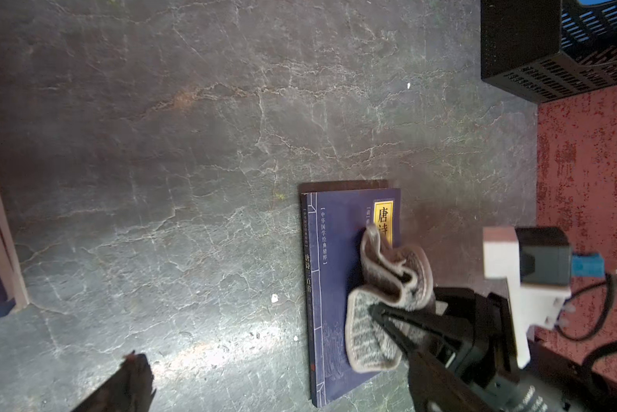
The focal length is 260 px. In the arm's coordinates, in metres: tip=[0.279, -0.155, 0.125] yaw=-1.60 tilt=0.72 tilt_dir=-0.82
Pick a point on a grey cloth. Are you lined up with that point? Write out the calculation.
Grey cloth: pixel (398, 280)
Going straight down, the gripper lands at: (198, 291)
Gap right in the image ≈ 0.158 m
Gap up in the image ≈ 0.000 m
Image right, in the arm's axes = (cos(yaw), sin(yaw)) = (cos(-1.60), sin(-1.60)) = (-0.029, -1.000)
Image up, in the arm's axes = (-sin(yaw), cos(yaw)) = (1.000, -0.029)
Move = gap right × image right + gap up × image up = 0.158 × (-0.029, -1.000) + 0.000 × (1.000, -0.029) = (-0.005, -0.158) m
Goal = tip + move = (0.279, -0.155) + (-0.005, -0.158) = (0.274, -0.313) m
Distance to move = √((-0.005)² + (-0.158)²) = 0.158 m
Lined up (within 0.02 m)? 0.158 ≥ 0.02, so no
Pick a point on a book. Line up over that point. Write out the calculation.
Book: pixel (336, 212)
Going straight down, the gripper lands at: (198, 291)
Gap right in the image ≈ 0.125 m
Gap up in the image ≈ 0.056 m
Image right, in the arm's axes = (cos(yaw), sin(yaw)) = (cos(-1.60), sin(-1.60)) = (-0.029, -1.000)
Image up, in the arm's axes = (-sin(yaw), cos(yaw)) = (1.000, -0.029)
Move = gap right × image right + gap up × image up = 0.125 × (-0.029, -1.000) + 0.056 × (1.000, -0.029) = (0.052, -0.127) m
Goal = tip + move = (0.279, -0.155) + (0.052, -0.127) = (0.331, -0.282) m
Distance to move = √(0.052² + (-0.127)²) = 0.137 m
Already lined up (within 0.02 m)? 0.137 ≥ 0.02, so no
